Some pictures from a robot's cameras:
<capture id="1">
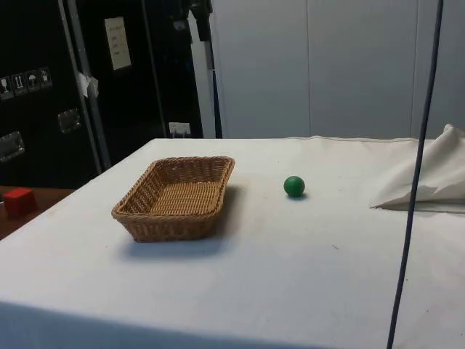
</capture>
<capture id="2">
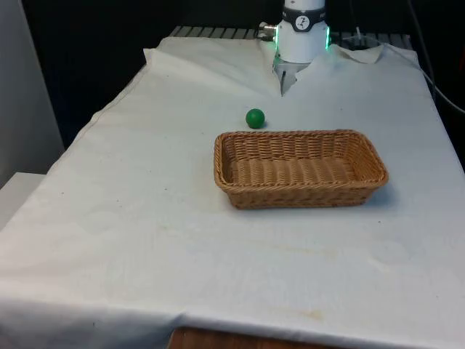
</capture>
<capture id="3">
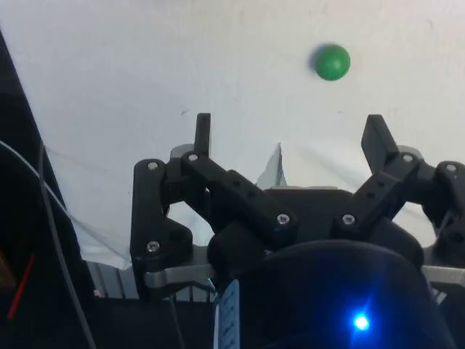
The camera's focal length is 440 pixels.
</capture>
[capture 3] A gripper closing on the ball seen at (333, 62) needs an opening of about 4.2 cm.
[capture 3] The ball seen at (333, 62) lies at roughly 54.3 cm from the camera.
